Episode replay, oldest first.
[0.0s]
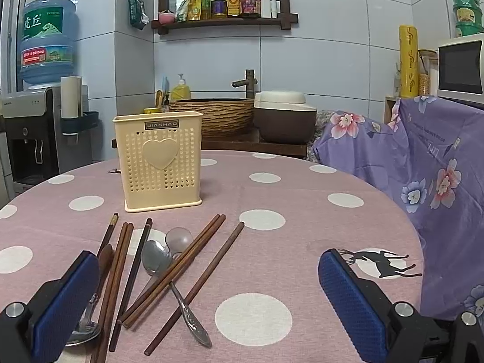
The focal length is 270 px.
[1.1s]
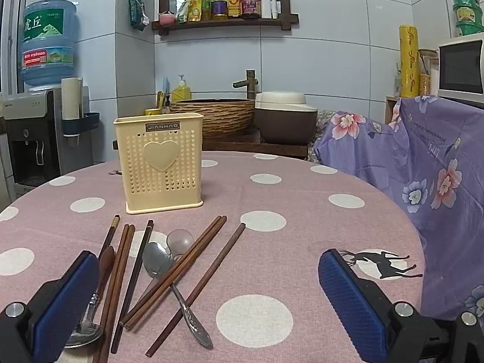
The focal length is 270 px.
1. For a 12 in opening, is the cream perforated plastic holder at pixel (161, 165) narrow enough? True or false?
true
